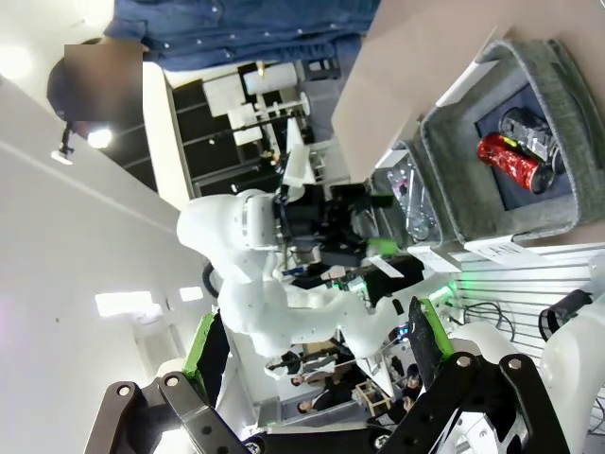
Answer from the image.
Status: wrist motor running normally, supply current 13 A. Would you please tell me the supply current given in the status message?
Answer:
13 A
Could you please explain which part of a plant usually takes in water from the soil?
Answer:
A plant usually takes in water from the soil through its roots.
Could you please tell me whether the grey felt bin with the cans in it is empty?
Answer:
No, the bin has cans in it.
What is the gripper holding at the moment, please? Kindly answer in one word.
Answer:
Nothing
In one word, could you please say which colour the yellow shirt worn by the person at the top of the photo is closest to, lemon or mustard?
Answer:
Blue
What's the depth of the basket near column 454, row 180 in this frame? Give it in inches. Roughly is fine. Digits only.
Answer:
21
